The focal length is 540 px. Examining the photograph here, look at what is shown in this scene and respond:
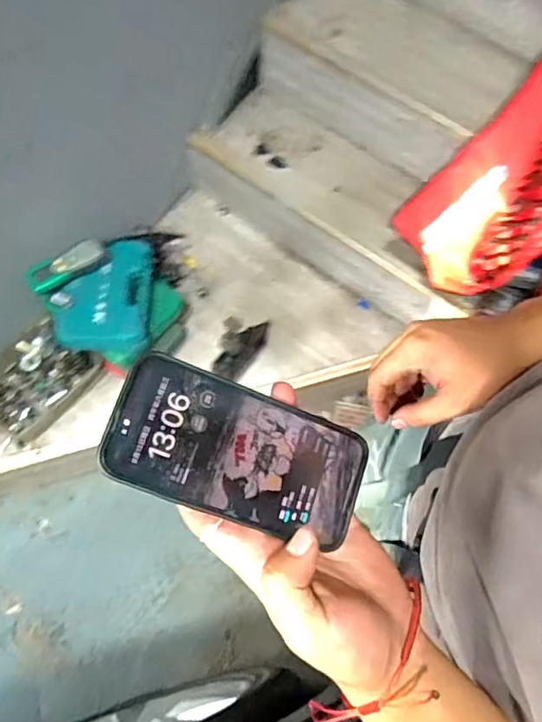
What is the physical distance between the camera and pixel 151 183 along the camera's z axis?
1.48 m

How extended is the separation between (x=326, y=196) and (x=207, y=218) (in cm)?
34.4

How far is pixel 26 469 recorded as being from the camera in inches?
47.76

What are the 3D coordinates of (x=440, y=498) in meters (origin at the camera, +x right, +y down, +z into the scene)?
(0.128, 0.104, 0.404)

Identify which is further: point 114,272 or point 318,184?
point 318,184

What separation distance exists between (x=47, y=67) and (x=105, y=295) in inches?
19.50

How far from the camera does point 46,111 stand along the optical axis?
1.24m

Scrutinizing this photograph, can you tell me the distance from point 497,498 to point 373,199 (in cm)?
111.5

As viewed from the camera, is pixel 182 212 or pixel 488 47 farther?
pixel 182 212

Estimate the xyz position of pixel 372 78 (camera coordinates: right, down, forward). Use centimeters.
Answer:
(22.6, -63.4, 127.1)

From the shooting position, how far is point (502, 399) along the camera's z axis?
16.25 inches

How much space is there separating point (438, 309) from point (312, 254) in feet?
1.19

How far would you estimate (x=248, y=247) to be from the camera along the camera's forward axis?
145.7 cm

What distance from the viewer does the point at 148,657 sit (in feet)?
4.05

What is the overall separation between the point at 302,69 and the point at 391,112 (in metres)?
0.25

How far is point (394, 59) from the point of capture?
128.0cm

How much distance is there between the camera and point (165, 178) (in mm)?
1505

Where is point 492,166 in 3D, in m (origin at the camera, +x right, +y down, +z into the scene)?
(0.313, -0.274, 0.799)

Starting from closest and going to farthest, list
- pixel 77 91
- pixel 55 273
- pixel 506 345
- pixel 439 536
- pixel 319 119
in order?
1. pixel 439 536
2. pixel 506 345
3. pixel 55 273
4. pixel 77 91
5. pixel 319 119

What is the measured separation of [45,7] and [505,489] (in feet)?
3.92

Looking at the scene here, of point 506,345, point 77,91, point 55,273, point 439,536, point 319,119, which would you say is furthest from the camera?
point 319,119

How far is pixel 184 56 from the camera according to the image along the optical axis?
137.0 cm

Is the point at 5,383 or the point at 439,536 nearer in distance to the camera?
the point at 439,536
